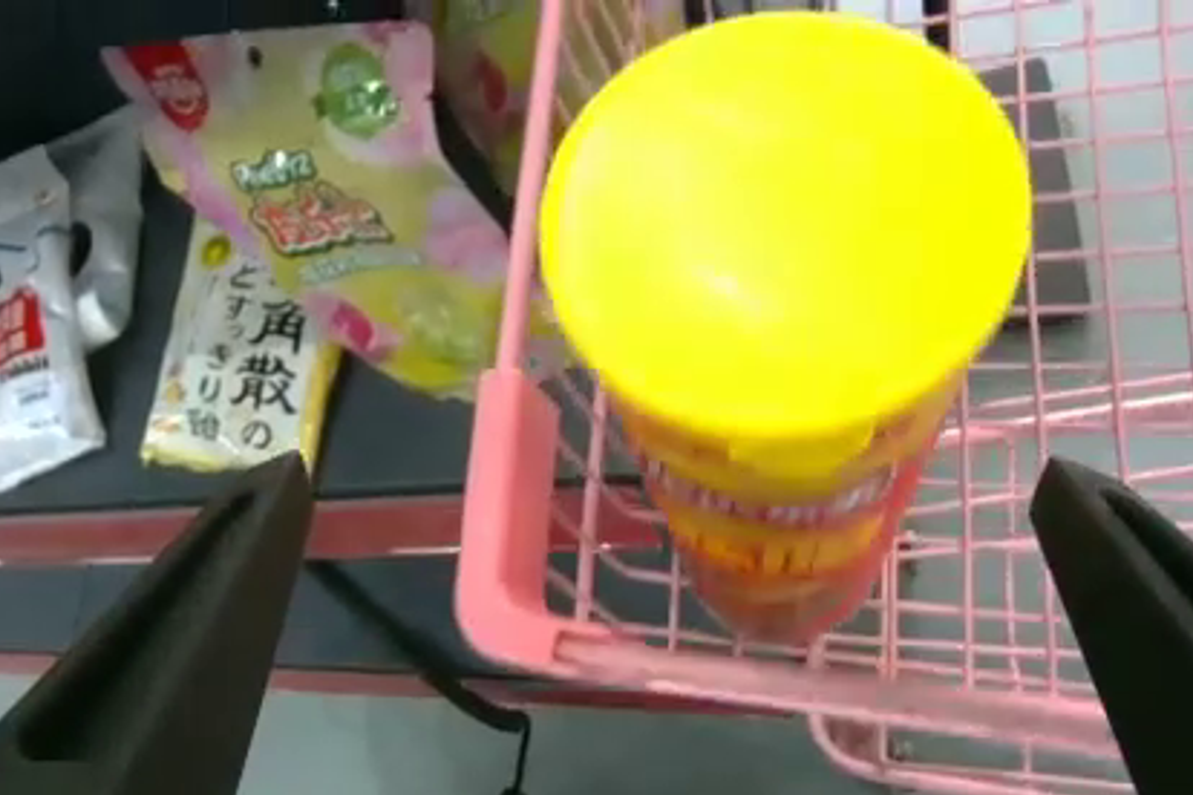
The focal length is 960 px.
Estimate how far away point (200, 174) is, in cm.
43.0
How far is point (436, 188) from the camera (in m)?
0.38
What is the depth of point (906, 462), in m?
0.16
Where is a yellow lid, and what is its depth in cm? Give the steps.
Location: (788, 205)
Endpoints: (618, 393), (950, 61)
Size in the image = √((950 − 618)² + (393 − 61)²) = 470 px
Physical size ≈ 6.9 cm
Distance from the camera = focal length × physical size ÷ size in the image = 960 × 6.9 ÷ 470 = 14.1 cm
